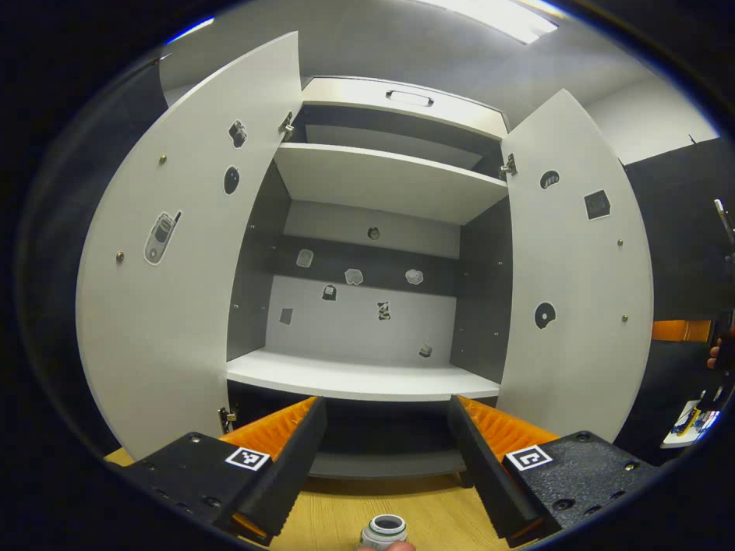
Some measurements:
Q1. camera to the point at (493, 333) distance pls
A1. About 0.424 m from the camera.

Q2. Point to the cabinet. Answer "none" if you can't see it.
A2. (368, 230)

